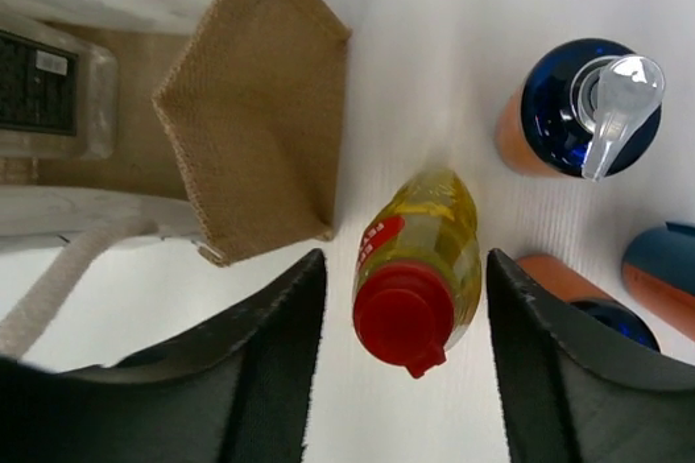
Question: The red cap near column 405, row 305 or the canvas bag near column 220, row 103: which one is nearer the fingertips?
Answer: the red cap

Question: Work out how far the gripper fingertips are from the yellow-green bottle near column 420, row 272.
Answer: approx. 6 millimetres

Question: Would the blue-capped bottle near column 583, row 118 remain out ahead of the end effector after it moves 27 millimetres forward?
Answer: yep

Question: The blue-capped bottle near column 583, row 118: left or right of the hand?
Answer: right

